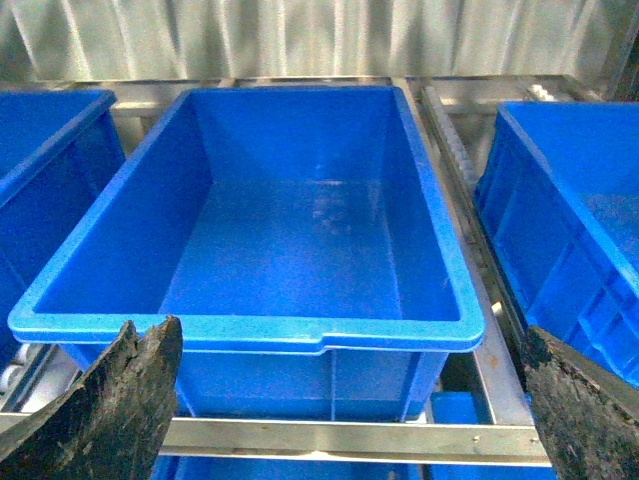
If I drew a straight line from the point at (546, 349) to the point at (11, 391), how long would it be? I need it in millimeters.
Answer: 493
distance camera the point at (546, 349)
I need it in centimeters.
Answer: 9
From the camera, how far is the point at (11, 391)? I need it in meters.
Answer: 0.40
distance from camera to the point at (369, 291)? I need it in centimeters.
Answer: 53
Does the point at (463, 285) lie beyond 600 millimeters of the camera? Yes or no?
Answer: No
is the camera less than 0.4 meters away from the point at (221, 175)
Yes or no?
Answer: No
